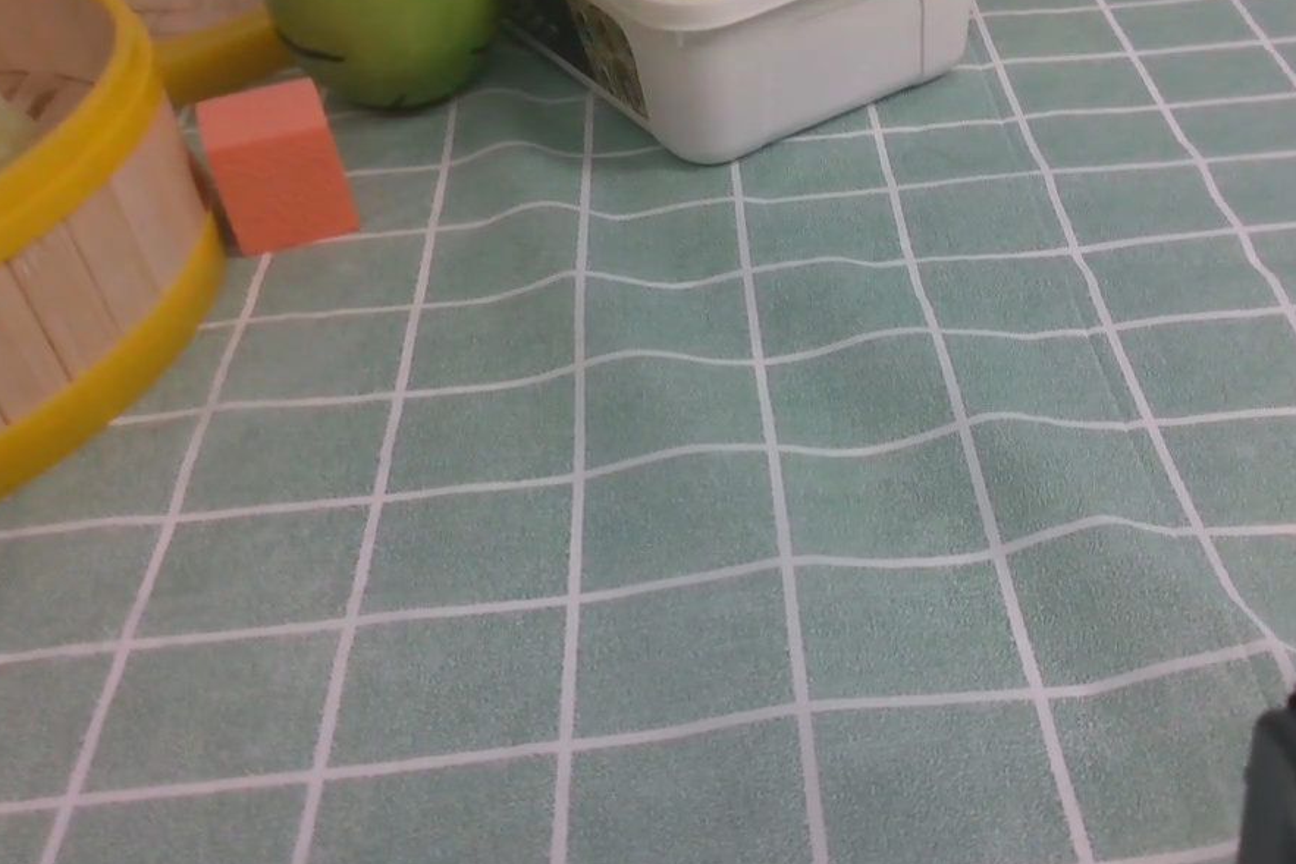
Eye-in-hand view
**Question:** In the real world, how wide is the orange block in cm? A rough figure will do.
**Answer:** 3

